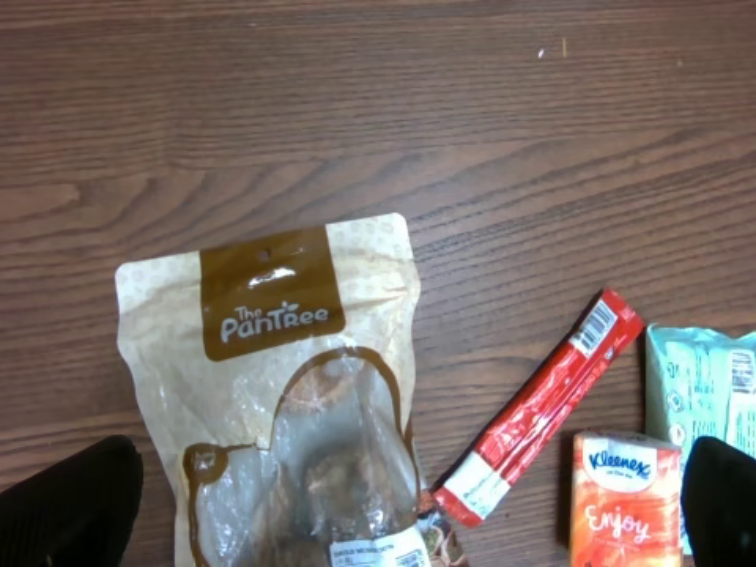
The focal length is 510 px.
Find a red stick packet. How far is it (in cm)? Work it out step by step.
Pixel: (517, 435)
Endpoints: (451, 514), (626, 304)
Span in the image = sqrt((626 - 451)^2 + (514 - 304)^2) = 273 px
True span ≈ 15.8 cm
Depth = focal length * true span / span in the image = 510 * 15.8 / 273 = 29.5 cm
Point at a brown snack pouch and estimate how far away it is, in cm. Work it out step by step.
Pixel: (268, 352)
Endpoints: (138, 402), (412, 390)
Span in the image = sqrt((412 - 138)^2 + (402 - 390)^2) = 274 px
True span ≈ 14.1 cm
Depth = focal length * true span / span in the image = 510 * 14.1 / 274 = 26.2 cm
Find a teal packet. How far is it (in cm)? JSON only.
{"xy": [706, 385], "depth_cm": 29.4}
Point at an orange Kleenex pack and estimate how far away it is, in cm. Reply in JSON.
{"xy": [626, 490], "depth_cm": 26.7}
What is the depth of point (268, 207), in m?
0.285
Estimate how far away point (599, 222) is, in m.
0.315
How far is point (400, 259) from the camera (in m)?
0.286
